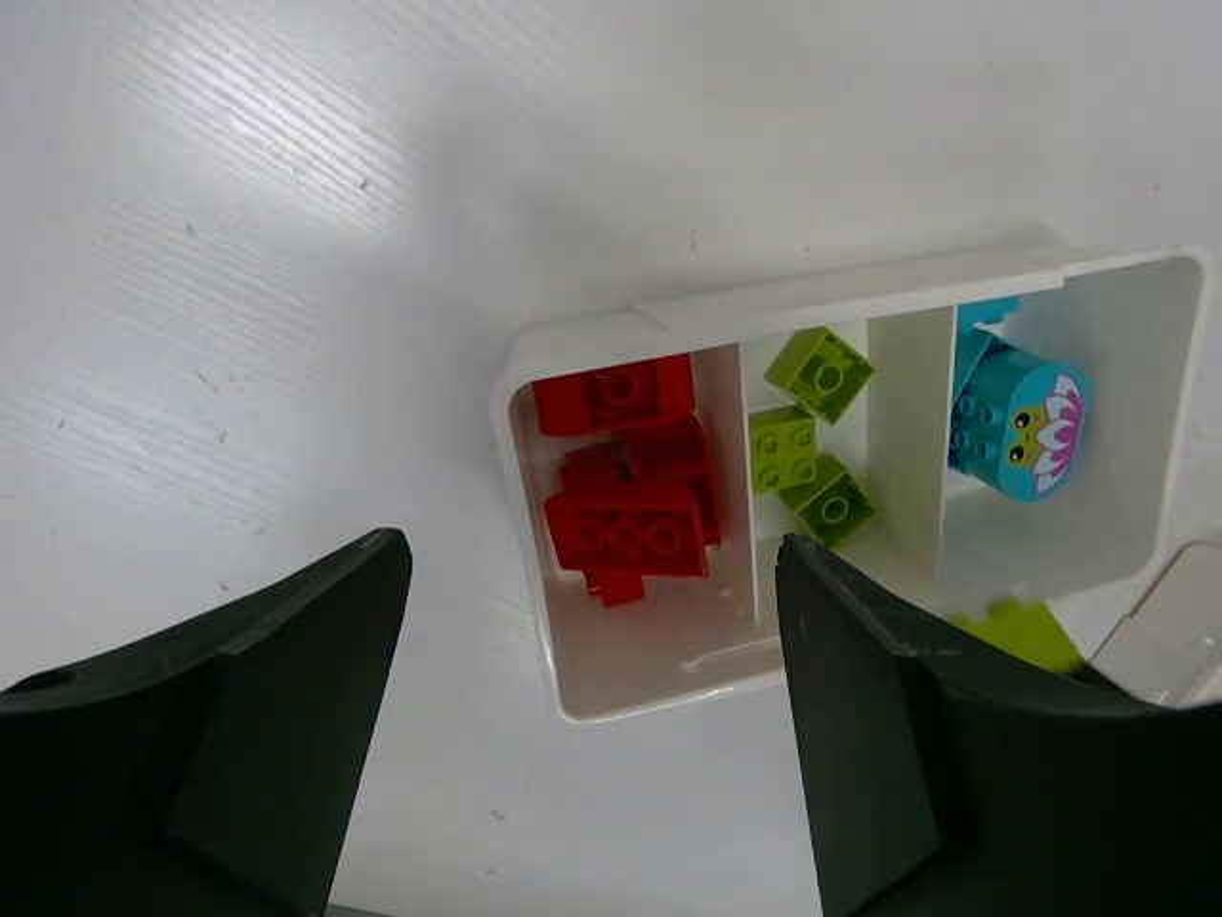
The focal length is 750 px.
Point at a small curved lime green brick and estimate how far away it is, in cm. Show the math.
Location: (816, 371)
Opposite edges: (787, 346), (854, 397)
Span in the image = √((854 − 787)² + (397 − 346)²) = 84 px
Physical span ≈ 3.8 cm
Distance = focal length × physical span ÷ span in the image = 750 × 3.8 ÷ 84 = 33.9 cm
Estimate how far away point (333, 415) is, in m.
0.308
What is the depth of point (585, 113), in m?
0.288
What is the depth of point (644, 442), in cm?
30.3
